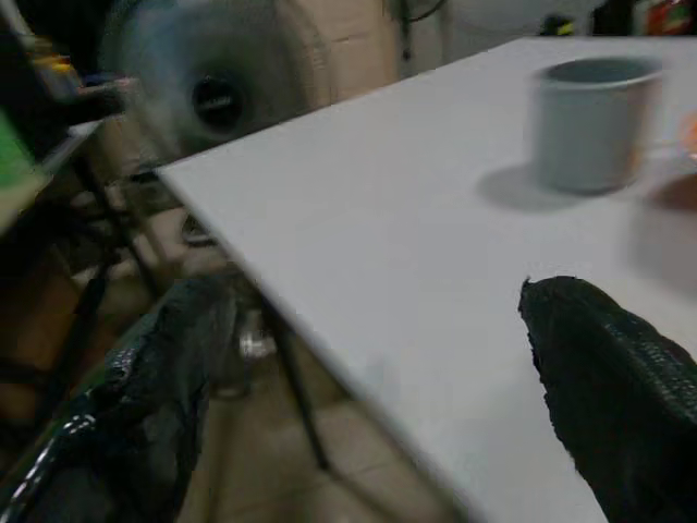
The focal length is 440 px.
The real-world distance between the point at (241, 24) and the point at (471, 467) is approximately 88 cm.
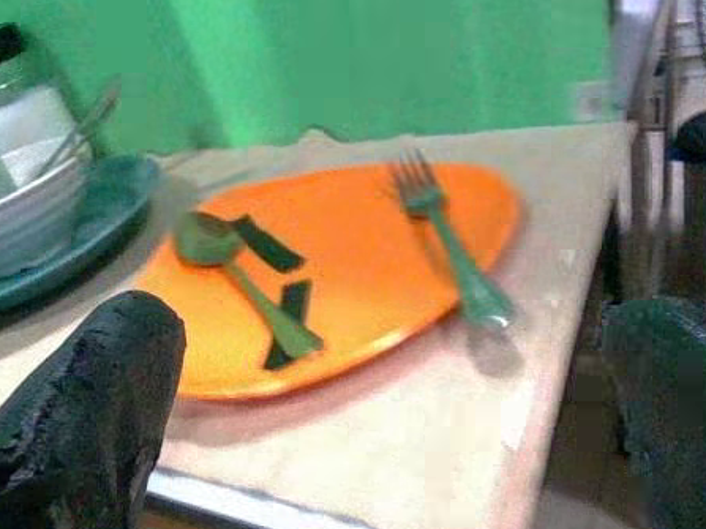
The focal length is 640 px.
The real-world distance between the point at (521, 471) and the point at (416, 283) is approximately 12 cm.
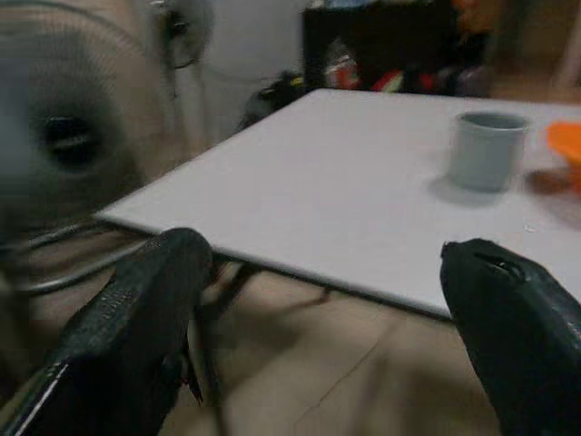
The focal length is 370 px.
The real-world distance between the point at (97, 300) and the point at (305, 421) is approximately 93 cm.
